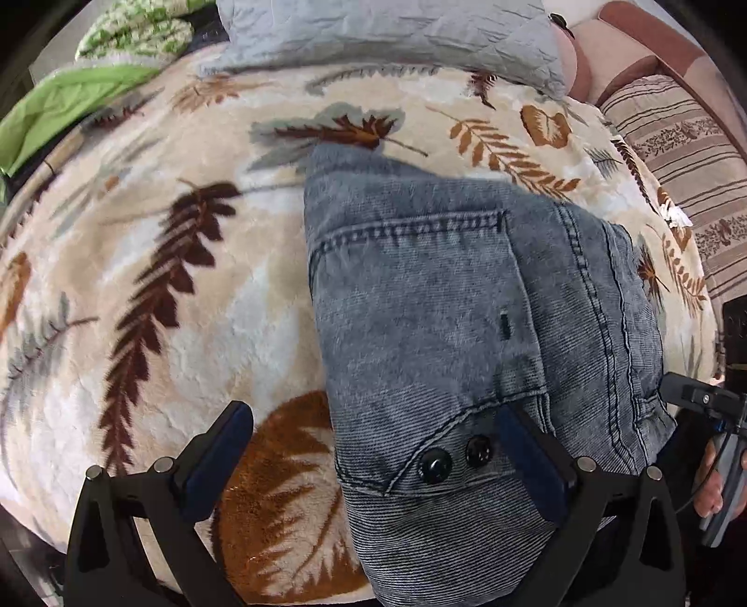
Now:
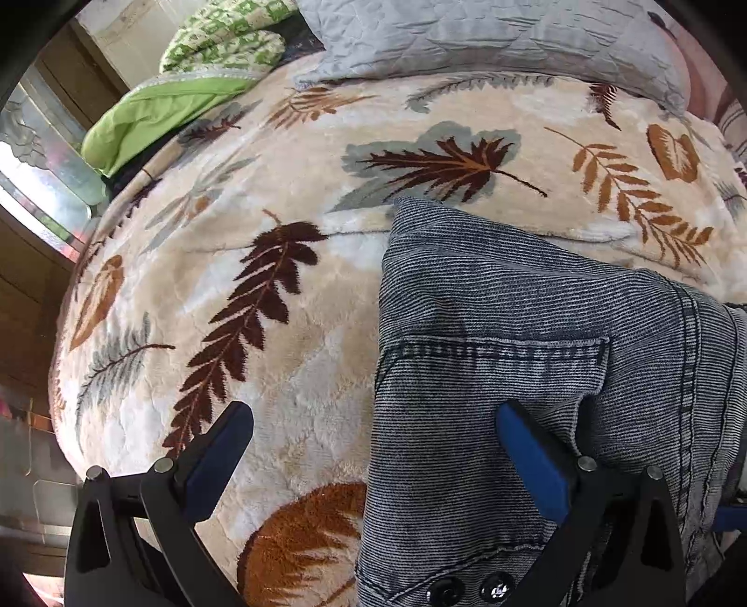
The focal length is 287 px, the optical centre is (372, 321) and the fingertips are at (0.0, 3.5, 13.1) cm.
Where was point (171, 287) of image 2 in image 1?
[88, 261]
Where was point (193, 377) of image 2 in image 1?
[122, 341]
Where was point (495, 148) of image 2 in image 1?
[382, 123]
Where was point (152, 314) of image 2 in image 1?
[70, 291]
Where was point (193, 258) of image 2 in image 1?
[110, 230]
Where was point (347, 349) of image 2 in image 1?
[274, 278]
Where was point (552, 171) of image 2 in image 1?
[432, 138]
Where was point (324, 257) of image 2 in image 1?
[242, 209]
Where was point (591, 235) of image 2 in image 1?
[468, 178]
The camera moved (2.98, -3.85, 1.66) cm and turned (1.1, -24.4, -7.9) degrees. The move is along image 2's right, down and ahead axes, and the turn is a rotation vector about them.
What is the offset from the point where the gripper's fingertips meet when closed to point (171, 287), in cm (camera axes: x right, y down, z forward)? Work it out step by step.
Same point in image 1: (88, 261)
Lens distortion: too large to triangulate
Depth ≈ 18.8 cm
Right of the camera ≈ -16.2 cm
Down from the camera ≈ -2.7 cm
Offset = (right, down, depth) - fingertips = (-16.2, -2.7, 18.8) - (0.0, 3.5, 13.1) = (-16.2, -6.2, 5.7) cm
Between the fingers? no
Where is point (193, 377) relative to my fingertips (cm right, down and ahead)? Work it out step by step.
Same point in image 1: (122, 341)
Lens distortion: too large to triangulate
Depth ≈ 15.7 cm
Right of the camera ≈ -11.6 cm
Down from the camera ≈ 3.7 cm
Offset = (right, down, depth) - fingertips = (-11.6, 3.7, 15.7) - (0.0, 3.5, 13.1) = (-11.6, 0.2, 2.6) cm
Between the fingers? no
